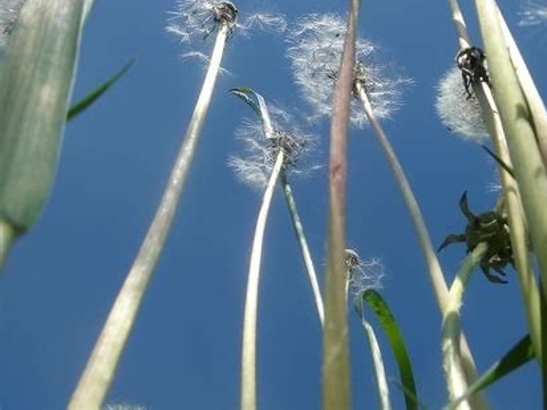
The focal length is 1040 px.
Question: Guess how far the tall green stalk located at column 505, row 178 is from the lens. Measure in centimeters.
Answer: 43 centimetres

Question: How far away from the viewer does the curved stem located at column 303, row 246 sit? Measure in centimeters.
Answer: 67 centimetres

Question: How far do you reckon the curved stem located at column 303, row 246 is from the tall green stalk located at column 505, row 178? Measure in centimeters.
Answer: 26 centimetres

